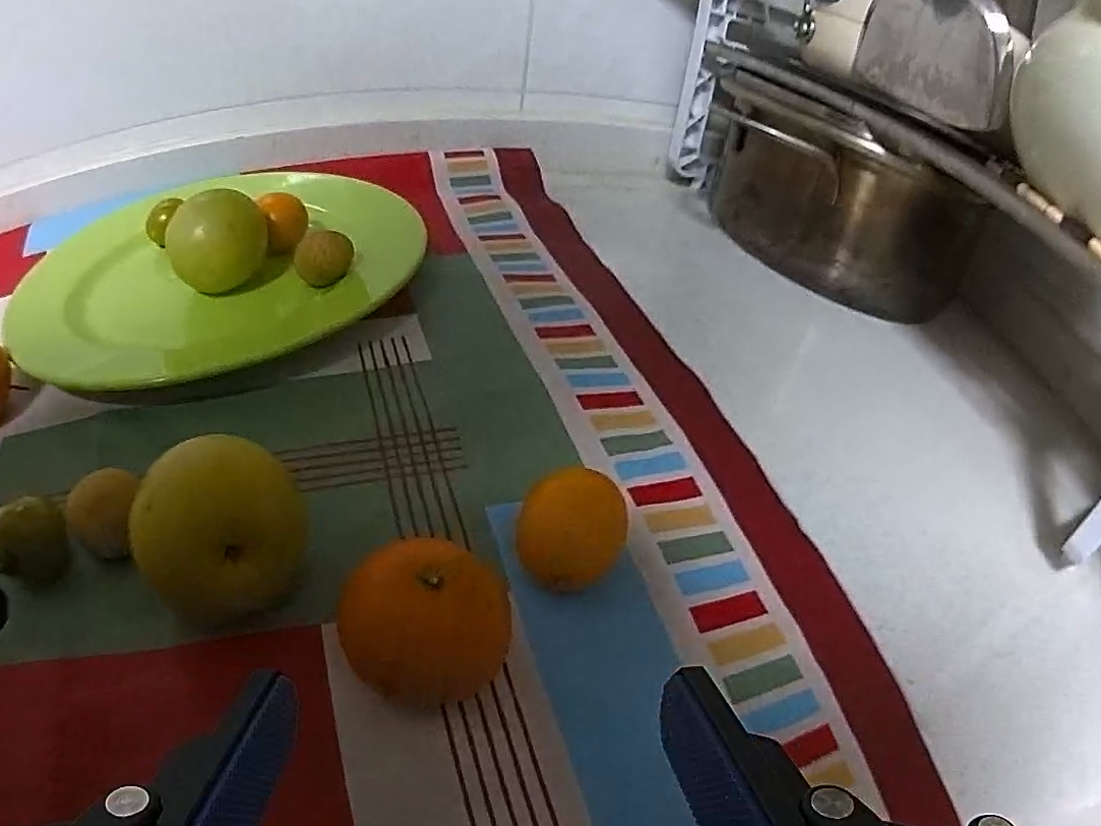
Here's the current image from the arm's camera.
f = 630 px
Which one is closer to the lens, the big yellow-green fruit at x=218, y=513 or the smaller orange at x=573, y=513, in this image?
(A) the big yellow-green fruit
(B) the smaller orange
(A)
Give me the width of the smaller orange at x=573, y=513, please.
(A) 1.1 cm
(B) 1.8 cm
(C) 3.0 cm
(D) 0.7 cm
(C)
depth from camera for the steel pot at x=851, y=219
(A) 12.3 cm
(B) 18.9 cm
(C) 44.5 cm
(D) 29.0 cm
(D)
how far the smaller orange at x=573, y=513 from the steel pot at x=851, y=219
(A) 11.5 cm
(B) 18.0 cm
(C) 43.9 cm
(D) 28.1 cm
(D)
